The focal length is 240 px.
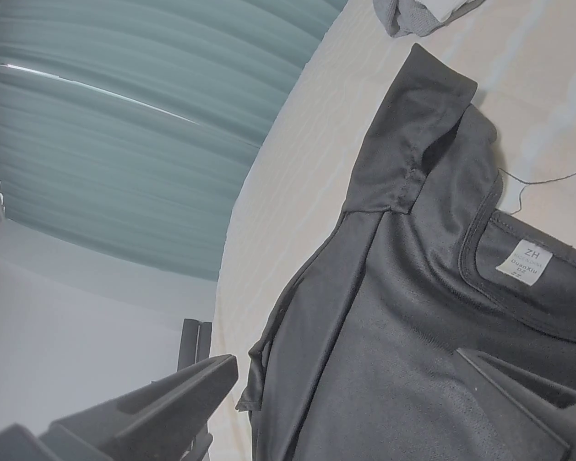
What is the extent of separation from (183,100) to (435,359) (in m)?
1.692

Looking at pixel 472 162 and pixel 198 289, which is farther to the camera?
pixel 198 289

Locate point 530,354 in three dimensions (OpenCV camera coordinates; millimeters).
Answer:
(113, 61, 67)

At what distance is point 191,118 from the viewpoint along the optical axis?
1.432 meters

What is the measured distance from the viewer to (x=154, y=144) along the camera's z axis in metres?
1.527

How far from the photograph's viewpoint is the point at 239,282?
2.302 ft

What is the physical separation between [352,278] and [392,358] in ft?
0.273

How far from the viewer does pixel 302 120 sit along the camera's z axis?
0.619 m

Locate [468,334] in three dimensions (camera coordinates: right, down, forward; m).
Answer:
(0.100, 0.060, 0.102)

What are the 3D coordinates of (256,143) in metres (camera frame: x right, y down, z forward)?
(-0.226, -0.584, 1.572)

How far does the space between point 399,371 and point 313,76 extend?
0.853 metres

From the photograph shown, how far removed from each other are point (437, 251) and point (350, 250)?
0.102 metres

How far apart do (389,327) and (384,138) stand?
0.506 ft

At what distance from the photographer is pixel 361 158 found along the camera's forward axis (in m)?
0.202

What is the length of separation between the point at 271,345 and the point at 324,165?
0.298m

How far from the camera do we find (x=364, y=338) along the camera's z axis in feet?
0.603

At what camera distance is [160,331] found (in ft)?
7.300

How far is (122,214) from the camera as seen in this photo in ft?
6.262

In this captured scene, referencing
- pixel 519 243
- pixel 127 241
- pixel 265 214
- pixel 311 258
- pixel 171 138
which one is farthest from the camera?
pixel 127 241

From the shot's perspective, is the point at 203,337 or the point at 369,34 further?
the point at 203,337

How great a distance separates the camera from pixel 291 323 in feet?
1.012

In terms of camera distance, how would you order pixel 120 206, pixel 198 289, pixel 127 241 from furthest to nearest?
pixel 198 289
pixel 127 241
pixel 120 206

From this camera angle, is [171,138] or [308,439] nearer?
[308,439]
